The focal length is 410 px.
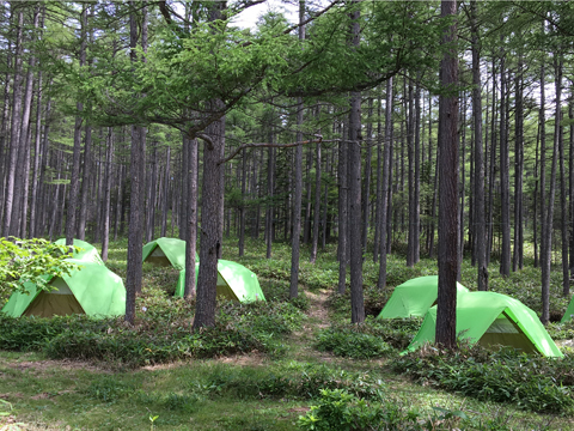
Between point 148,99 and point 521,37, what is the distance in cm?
600

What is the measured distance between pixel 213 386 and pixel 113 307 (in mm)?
6141

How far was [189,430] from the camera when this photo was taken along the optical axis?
4.27 m

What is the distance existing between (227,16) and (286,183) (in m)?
19.9

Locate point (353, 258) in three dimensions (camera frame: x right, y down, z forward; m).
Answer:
(1.70, 1.09, 10.44)

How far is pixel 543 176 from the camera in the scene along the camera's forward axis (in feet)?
58.9

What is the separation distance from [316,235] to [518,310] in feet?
47.5

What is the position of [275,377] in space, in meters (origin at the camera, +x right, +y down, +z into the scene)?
(-0.16, 2.30, 5.75)

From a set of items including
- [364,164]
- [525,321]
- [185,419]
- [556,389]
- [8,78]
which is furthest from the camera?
[364,164]

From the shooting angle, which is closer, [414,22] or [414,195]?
[414,22]

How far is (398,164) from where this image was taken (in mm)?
34645

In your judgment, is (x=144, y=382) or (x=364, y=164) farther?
(x=364, y=164)

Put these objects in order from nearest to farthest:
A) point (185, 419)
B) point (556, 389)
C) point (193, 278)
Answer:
point (185, 419) → point (556, 389) → point (193, 278)

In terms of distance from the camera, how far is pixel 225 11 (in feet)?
18.5

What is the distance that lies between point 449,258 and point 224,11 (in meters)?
5.37

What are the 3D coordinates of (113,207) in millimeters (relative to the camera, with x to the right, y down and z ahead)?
(-17123, -759, 39523)

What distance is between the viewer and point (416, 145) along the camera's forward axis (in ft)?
65.6

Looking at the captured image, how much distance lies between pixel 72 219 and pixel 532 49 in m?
13.9

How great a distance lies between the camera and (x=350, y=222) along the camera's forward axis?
1077 centimetres

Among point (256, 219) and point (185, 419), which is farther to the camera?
point (256, 219)

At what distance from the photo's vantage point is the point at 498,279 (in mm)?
18485

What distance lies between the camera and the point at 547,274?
13059 mm

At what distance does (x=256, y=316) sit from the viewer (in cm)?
1079
